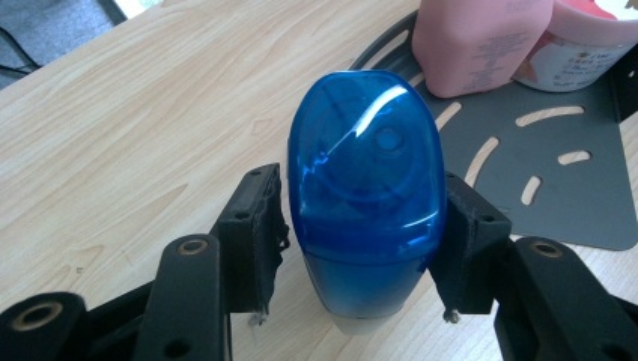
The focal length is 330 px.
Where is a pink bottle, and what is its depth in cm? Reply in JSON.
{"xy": [474, 36], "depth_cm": 20.2}
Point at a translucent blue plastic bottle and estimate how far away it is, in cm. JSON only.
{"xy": [369, 217], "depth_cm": 8.1}
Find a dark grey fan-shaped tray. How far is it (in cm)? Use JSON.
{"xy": [557, 155], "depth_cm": 24.2}
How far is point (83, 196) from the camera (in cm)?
24.9
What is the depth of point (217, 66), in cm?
29.3
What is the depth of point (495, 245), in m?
0.075
